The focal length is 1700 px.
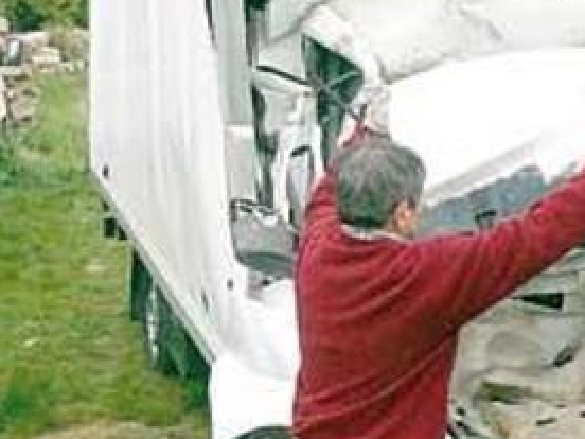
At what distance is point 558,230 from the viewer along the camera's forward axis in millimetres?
3809

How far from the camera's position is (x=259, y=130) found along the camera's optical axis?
5903 millimetres

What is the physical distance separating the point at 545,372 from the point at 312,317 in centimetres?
98

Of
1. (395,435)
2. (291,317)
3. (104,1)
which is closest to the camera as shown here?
(395,435)

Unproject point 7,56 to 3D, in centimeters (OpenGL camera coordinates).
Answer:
(-421, 242, -2561)

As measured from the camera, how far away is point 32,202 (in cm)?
1576

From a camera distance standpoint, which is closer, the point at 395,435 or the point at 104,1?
the point at 395,435

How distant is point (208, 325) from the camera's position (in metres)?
6.19

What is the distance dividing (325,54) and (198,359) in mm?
2878

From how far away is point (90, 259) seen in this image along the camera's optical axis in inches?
504

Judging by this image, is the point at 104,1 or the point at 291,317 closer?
the point at 291,317

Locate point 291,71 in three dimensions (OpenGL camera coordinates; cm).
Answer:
(0, 52, -597)

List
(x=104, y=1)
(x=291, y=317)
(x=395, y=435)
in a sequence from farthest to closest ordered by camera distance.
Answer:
(x=104, y=1) > (x=291, y=317) > (x=395, y=435)

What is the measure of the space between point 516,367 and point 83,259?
8419mm

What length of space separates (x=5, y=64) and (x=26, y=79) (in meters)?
0.75

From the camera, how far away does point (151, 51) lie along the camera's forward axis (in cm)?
739

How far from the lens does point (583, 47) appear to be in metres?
5.67

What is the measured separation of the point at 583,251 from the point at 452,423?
1.02m

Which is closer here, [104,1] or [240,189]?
[240,189]

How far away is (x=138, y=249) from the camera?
8623 mm

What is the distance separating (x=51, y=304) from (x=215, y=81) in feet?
18.0

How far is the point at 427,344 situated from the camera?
3851mm

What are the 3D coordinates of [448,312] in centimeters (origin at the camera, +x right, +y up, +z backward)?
(35, -21, -379)
